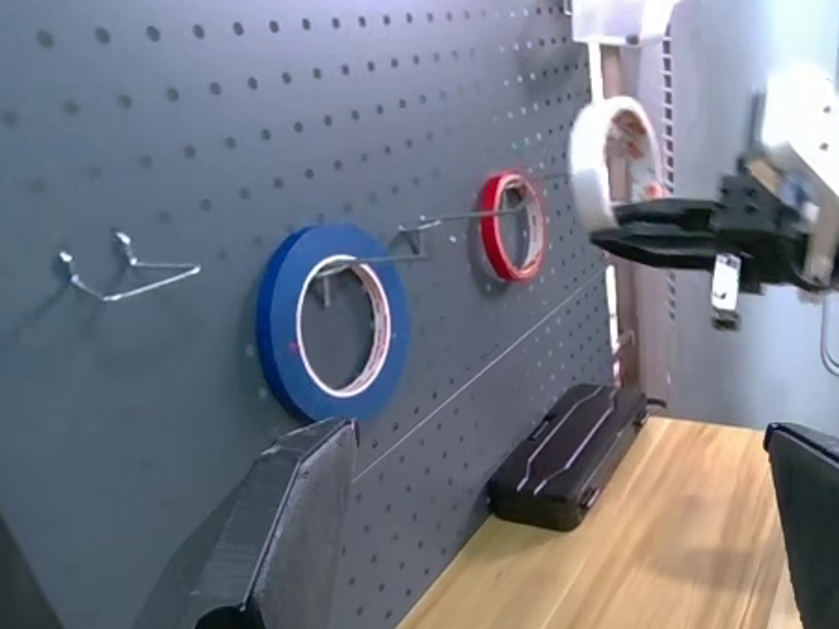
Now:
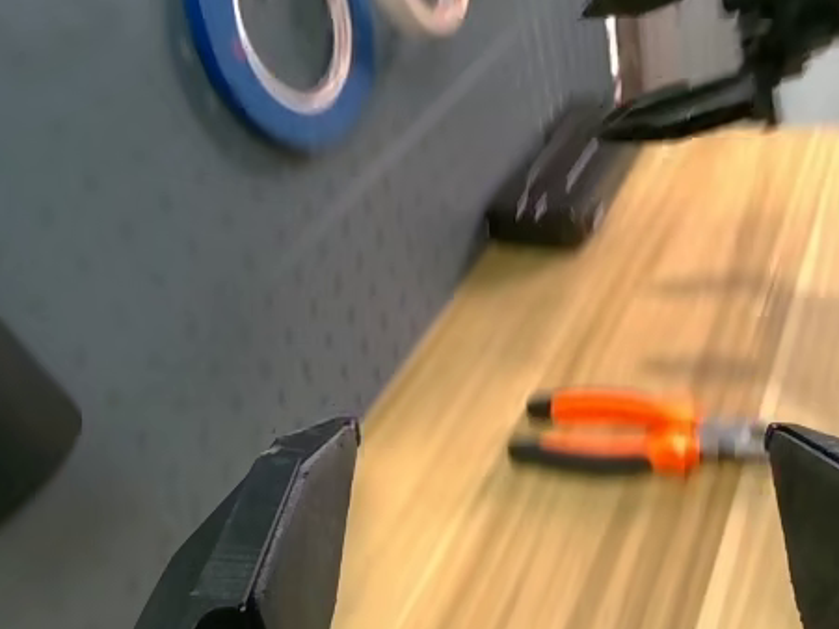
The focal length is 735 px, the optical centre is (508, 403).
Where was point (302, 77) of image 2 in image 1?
[342, 376]
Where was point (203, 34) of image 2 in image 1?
[267, 339]
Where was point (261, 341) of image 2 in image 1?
hidden
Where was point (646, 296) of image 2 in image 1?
[635, 581]
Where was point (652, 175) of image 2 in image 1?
[645, 463]
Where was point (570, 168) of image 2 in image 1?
[569, 450]
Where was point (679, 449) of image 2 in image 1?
out of view
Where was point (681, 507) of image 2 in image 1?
out of view
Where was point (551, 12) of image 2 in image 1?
[561, 314]
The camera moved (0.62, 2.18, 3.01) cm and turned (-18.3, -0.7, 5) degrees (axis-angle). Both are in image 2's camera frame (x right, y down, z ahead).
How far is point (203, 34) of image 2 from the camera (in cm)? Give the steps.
Same point in image 1: (267, 339)
Lens distortion: small
Without the rotation = (267, 339) rotated by (18.3, 0.7, -5) degrees = (243, 112)
Shift in y = 112 - 34 = 78 px
Pixels from centre = 112 - 403 = -291 px
Depth = (focal length * move down - pixels from centre * move ahead) / shift = (735 * 2.18 - (-291) * 3.01) / 78 = (1602.3 - (-875.91)) / 78 = 2478.21 / 78 = 31.8 cm
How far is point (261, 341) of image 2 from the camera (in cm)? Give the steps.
Same point in image 1: hidden, so can't triangulate
Estimated depth ≈ 38.4 cm
